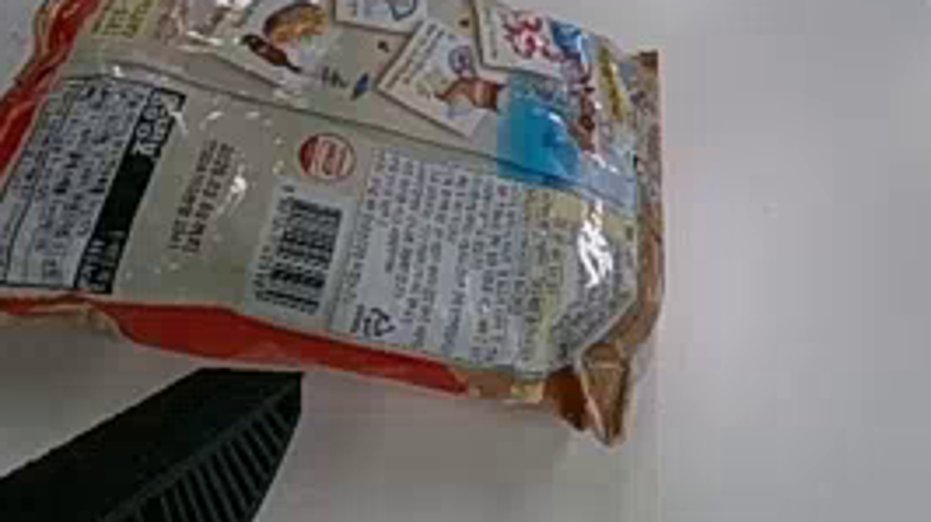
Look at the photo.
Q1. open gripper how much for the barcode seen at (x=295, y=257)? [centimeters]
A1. 1.7cm

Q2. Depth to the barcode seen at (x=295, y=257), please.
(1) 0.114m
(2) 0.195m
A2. (2) 0.195m

